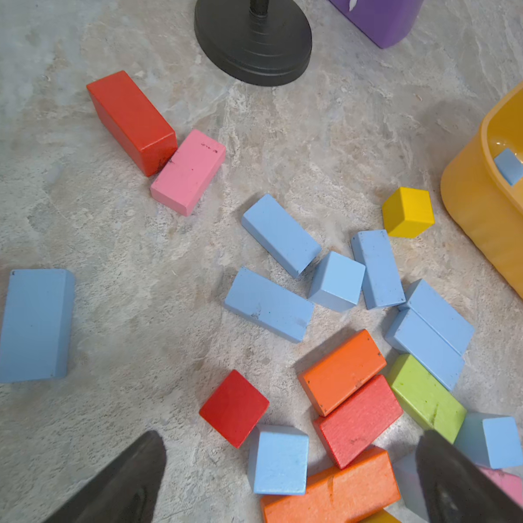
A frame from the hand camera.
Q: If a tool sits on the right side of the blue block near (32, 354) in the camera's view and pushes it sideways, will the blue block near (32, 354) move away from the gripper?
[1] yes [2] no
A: [1] yes
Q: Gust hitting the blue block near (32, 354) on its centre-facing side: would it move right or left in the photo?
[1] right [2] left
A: [2] left
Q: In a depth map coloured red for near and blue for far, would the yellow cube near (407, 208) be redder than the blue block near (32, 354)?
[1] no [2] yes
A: [1] no
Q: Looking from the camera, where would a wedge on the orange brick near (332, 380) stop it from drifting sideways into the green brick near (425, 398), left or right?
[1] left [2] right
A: [2] right
